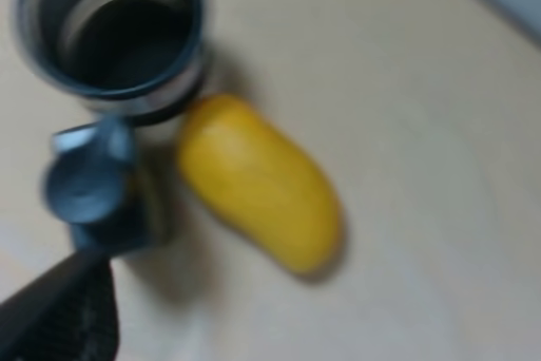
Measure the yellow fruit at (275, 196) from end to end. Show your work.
Real size ≈ 11.3 cm
Edge pixels: (185, 120), (337, 248)
Size in the image = √((337 - 185)² + (248 - 120)²) = 199 px
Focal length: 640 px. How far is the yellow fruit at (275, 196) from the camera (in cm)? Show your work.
Distance from the camera = focal length × real size / size in the image = 640 × 11.3 / 199 = 36.3 cm
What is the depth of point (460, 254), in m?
0.420
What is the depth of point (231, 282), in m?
0.394
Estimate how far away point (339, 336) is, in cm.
40.0
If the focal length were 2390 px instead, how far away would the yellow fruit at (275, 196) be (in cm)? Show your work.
Distance from the camera = focal length × real size / size in the image = 2390 × 11.3 / 199 = 135.7 cm
